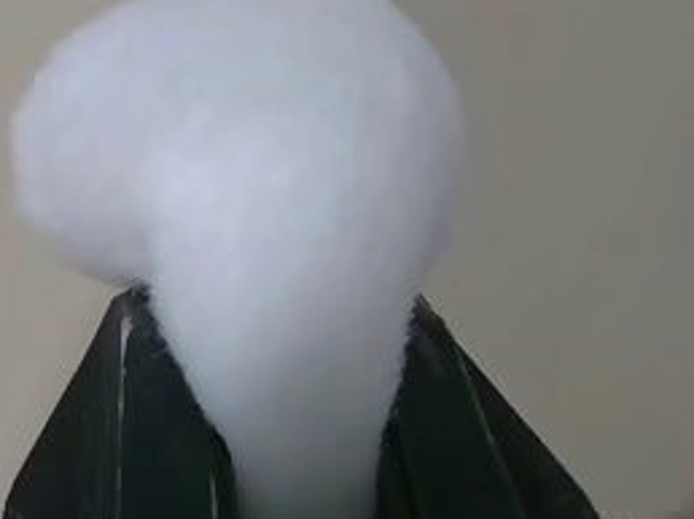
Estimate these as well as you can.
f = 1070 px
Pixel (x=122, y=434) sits 65 mm from the camera.
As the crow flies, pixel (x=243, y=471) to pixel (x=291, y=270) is 13 mm.
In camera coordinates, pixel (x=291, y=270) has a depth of 66 mm.
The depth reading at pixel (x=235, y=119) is 68 mm.
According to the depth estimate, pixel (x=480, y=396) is 73 mm from the camera.
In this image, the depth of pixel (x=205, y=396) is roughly 67 mm.
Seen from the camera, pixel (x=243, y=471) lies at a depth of 67 mm.
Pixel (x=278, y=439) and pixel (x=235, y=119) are 20 mm apart.
